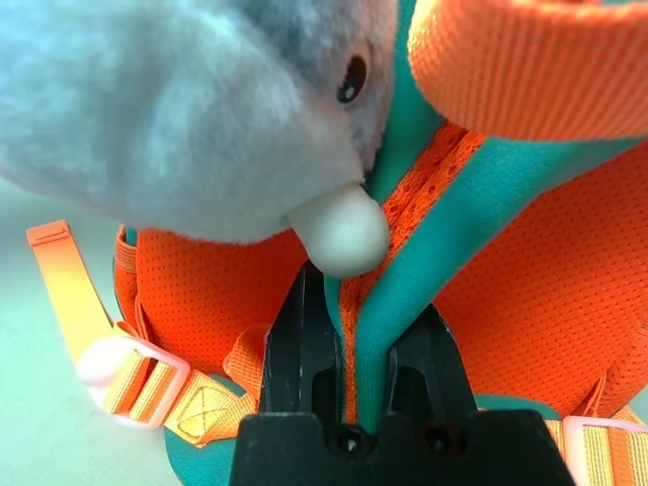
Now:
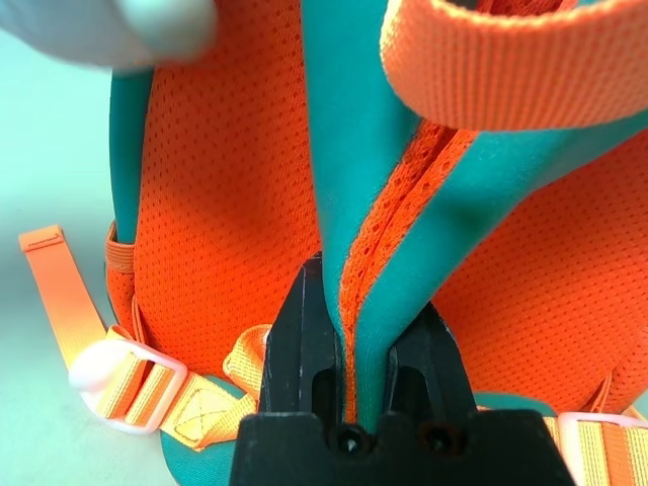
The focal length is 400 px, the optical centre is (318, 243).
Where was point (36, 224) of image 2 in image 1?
[43, 218]
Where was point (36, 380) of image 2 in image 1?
[42, 371]
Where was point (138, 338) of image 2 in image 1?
[141, 334]
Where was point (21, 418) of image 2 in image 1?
[27, 409]
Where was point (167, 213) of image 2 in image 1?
hidden
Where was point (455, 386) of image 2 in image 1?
on the gripper
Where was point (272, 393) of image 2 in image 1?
on the gripper
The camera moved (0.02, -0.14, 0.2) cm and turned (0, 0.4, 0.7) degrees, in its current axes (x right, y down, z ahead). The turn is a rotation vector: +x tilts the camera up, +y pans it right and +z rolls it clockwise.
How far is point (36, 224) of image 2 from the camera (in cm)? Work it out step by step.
In image 1: (43, 218)
Lens distortion: small
Without the rotation = (43, 218) rotated by (0, -0.4, -0.7) degrees = (39, 221)
Disparity in x = 39 - 36 = 3 px, too small to triangulate
Depth by eye ≈ 30.1 cm
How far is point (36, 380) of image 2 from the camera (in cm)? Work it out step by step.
In image 1: (42, 371)
Lens distortion: small
Without the rotation = (42, 371) rotated by (0, -0.4, -0.7) degrees = (39, 375)
Disparity in y = 375 - 380 = -5 px, too small to triangulate
Depth by eye ≈ 21.8 cm
